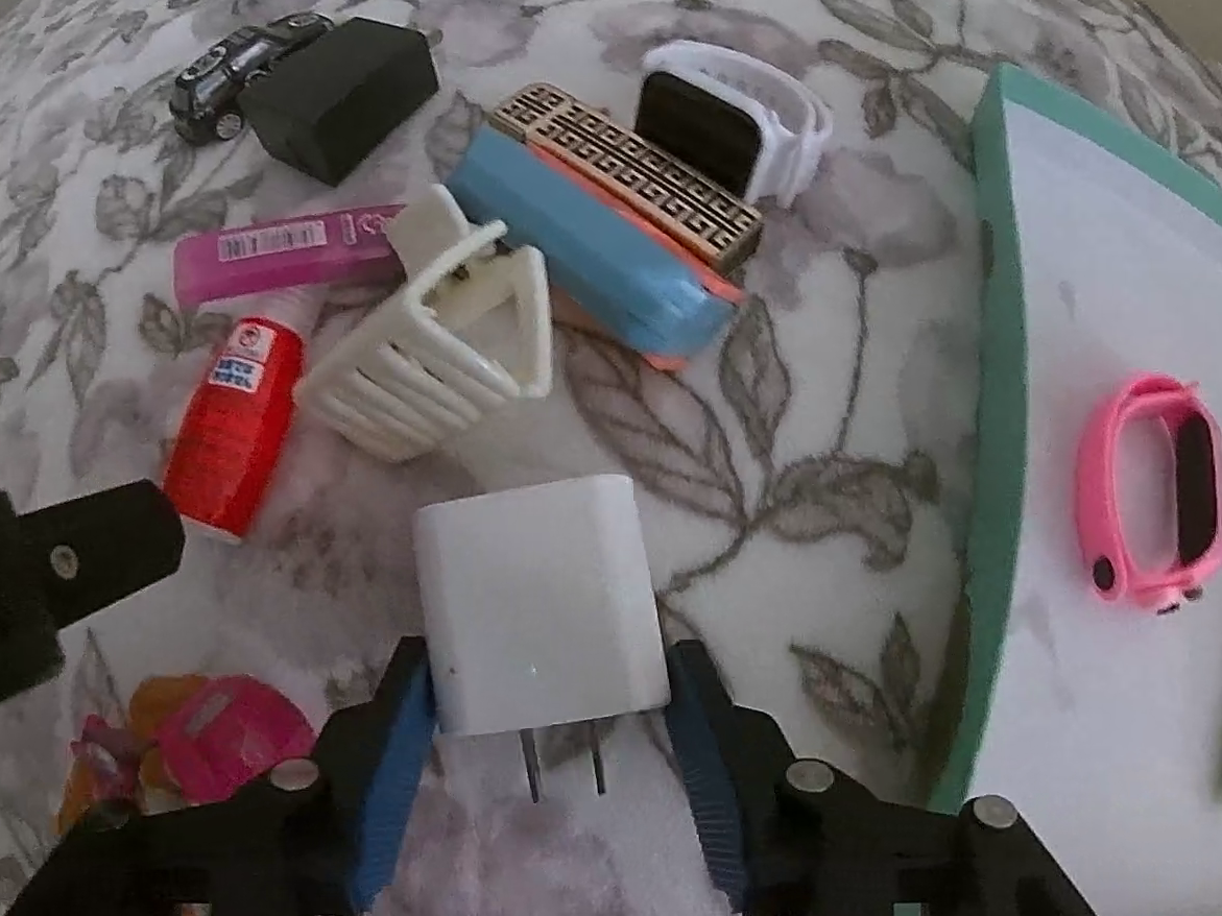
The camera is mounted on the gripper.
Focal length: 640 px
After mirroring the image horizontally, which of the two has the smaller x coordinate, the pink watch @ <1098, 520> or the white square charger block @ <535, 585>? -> The pink watch.
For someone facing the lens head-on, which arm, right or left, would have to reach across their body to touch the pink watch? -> Right.
